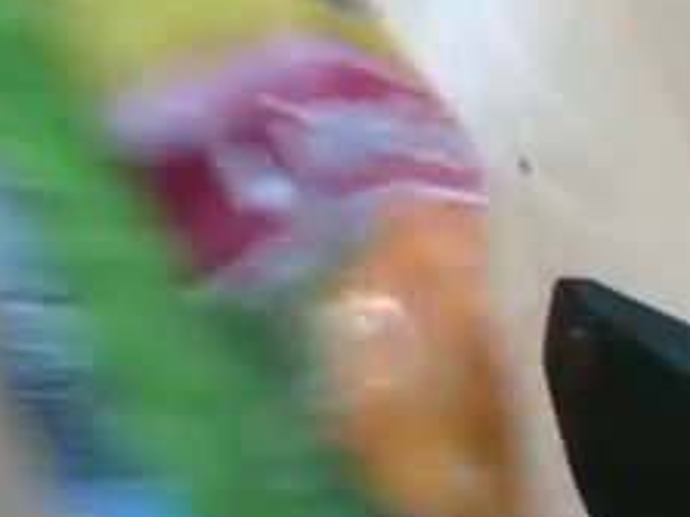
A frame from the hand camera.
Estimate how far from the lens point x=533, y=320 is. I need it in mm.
The depth is 247 mm.
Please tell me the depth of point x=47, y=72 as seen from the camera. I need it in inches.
Its depth is about 3.6 in.
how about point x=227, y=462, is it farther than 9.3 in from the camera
No.
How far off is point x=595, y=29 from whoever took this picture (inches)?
I'd say 12.2 in.
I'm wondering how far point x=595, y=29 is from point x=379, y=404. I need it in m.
0.238 m
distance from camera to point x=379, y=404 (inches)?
Estimated at 3.8 in.
